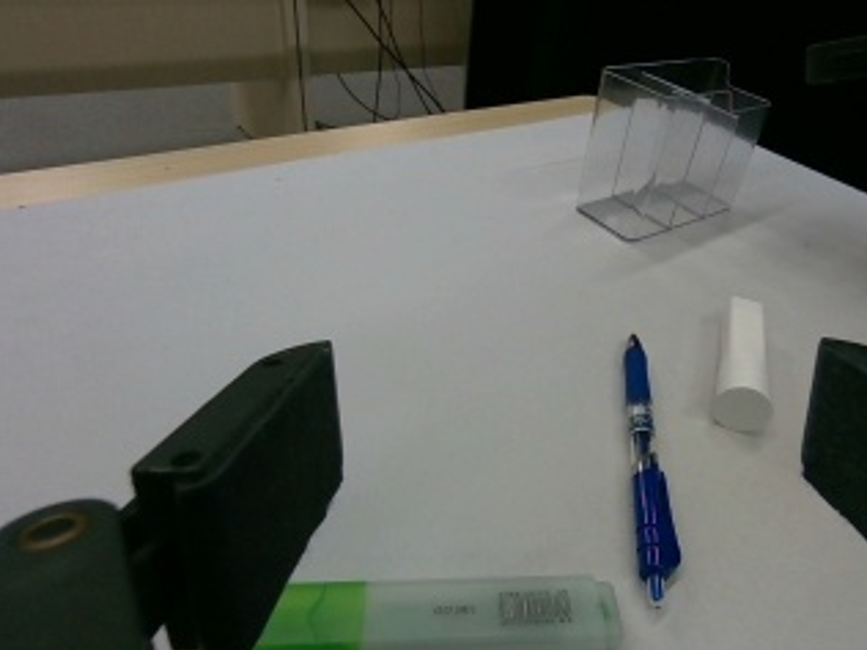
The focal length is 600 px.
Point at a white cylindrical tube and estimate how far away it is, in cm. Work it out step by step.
Pixel: (742, 407)
Edges: (718, 361), (767, 368)
Apparent span = √((767 - 718)² + (368 - 361)²) = 49 px
True span ≈ 2.3 cm
Depth = focal length × true span / apparent span = 600 × 2.3 / 49 = 28.2 cm
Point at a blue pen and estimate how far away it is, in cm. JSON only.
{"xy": [657, 547], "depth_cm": 21.6}
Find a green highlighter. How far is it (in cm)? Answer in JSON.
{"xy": [528, 615], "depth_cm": 18.2}
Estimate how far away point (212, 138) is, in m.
2.04
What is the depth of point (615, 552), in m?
0.22
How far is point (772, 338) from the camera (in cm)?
34.5
